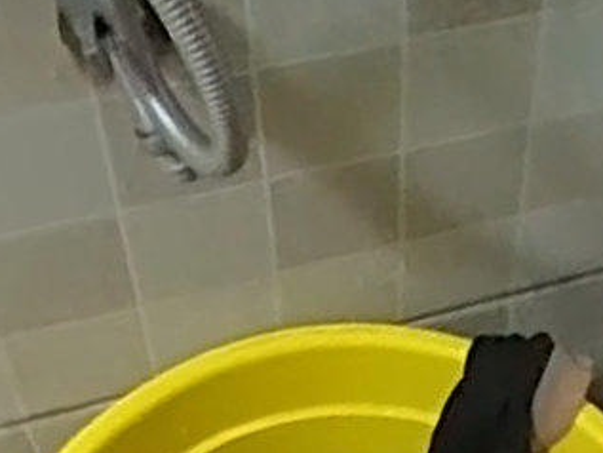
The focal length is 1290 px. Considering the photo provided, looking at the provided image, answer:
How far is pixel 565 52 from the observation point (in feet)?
2.231

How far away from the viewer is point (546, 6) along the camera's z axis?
0.652 meters

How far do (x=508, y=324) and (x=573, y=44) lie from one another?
8.22 inches

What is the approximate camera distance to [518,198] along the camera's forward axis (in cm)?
74.7

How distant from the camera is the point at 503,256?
78.0cm

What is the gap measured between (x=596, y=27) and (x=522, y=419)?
0.224 metres

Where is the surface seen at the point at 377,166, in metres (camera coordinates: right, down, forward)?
(0.042, -0.032, 0.701)

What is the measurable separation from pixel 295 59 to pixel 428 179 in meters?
0.126

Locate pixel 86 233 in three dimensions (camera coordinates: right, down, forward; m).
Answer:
(-0.108, 0.004, 0.681)

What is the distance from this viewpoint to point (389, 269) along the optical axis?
0.765m

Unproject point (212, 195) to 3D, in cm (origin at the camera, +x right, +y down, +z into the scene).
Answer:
(-4.5, -1.6, 68.5)

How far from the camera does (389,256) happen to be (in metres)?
0.756

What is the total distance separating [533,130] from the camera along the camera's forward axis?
715 mm

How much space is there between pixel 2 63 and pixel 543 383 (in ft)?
1.089

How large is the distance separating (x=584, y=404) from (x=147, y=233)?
10.10 inches

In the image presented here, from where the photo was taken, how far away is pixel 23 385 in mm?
752

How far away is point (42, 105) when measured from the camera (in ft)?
2.022
